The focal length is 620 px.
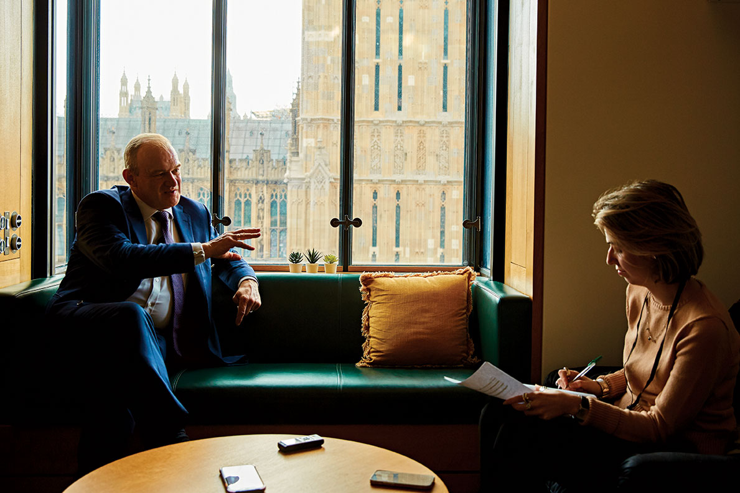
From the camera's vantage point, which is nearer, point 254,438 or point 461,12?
point 254,438

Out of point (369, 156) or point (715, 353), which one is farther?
point (369, 156)

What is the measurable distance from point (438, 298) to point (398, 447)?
2.34 ft

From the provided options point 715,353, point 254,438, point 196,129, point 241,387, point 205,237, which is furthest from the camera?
point 196,129

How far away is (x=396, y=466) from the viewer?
1.57 meters

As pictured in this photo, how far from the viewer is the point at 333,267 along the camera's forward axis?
3.26 metres

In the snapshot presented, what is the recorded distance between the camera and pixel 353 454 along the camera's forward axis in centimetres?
165

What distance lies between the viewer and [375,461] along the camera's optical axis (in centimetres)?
160

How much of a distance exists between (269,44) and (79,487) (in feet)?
8.37

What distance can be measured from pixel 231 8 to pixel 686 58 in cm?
227

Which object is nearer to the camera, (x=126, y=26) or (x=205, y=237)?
(x=205, y=237)

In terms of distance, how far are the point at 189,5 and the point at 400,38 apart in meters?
1.16

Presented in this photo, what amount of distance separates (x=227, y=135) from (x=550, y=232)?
5.92ft

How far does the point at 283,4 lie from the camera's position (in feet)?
11.1

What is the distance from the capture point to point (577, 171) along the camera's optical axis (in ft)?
8.37

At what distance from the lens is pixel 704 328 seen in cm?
147

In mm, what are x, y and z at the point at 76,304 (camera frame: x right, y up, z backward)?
(-1093, -215, -2289)

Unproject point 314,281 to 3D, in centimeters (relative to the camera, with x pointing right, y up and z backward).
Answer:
(-27, -17, -301)

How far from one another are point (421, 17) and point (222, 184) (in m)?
1.43

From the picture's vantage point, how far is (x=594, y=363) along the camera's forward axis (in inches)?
73.6

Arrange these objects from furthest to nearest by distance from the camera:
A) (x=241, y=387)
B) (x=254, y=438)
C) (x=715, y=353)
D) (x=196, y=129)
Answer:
(x=196, y=129), (x=241, y=387), (x=254, y=438), (x=715, y=353)

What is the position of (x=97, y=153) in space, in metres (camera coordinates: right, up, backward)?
(-1.47, 0.50, -3.32)

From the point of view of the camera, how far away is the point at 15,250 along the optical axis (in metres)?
2.62
